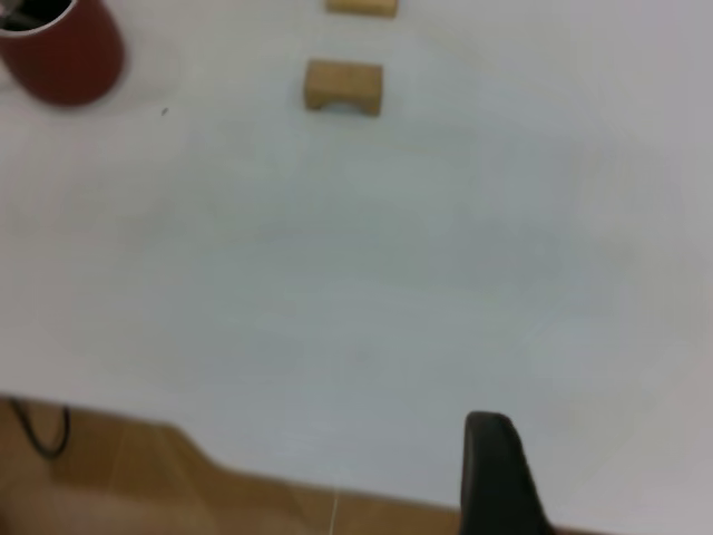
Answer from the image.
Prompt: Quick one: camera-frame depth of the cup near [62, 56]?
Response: 505 mm

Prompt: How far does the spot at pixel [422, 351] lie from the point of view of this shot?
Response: 479 mm

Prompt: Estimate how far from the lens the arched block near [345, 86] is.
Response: 532 mm

